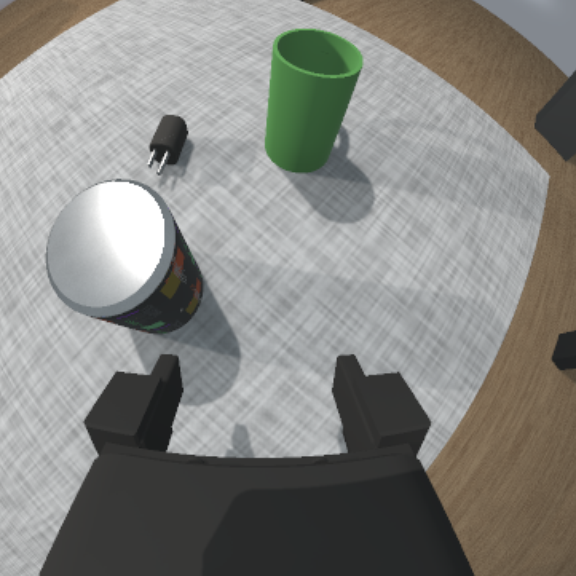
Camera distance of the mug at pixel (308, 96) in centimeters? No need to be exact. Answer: 18 cm
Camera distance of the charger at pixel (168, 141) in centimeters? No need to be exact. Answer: 23 cm
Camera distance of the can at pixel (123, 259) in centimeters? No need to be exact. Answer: 13 cm
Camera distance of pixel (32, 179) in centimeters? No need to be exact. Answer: 24 cm
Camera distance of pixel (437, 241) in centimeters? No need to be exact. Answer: 28 cm
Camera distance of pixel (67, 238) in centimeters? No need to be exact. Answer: 12 cm
